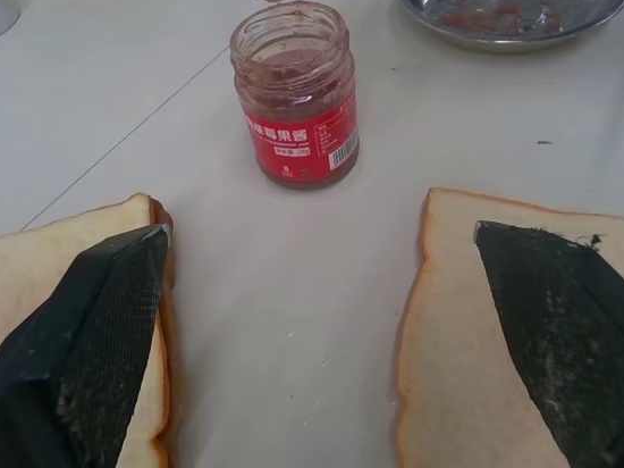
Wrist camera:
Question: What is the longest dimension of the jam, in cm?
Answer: 8.8 centimeters.

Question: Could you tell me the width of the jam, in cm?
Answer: 5.3 centimeters.

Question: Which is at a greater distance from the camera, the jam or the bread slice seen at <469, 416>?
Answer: The jam.

